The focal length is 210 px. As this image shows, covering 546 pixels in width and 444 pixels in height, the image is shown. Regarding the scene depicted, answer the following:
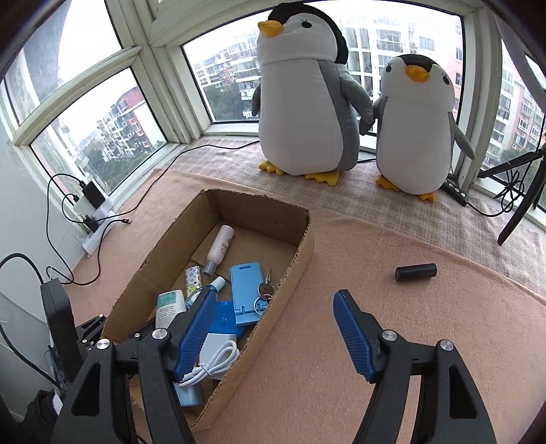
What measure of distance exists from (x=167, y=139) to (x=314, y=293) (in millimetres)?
642

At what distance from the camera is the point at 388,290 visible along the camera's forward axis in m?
0.206

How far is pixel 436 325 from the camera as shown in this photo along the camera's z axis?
165 millimetres

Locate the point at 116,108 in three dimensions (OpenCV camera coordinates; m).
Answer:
(-0.444, -0.362, 0.382)

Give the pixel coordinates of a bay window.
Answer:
[230, 77]

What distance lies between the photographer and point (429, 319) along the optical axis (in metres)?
0.172

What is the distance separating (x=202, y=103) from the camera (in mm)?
511

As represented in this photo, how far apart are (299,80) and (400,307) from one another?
0.309m

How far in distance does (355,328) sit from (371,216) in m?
0.231

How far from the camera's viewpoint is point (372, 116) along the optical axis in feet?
0.779

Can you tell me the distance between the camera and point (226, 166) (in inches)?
17.04

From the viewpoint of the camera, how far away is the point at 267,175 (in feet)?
1.237

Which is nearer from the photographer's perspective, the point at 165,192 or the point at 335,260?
the point at 335,260

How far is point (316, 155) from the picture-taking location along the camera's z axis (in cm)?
30.3

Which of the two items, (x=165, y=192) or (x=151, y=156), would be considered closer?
(x=165, y=192)

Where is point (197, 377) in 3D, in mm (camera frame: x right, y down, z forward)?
(-68, 125, 148)

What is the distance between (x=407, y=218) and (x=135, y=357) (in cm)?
32.3
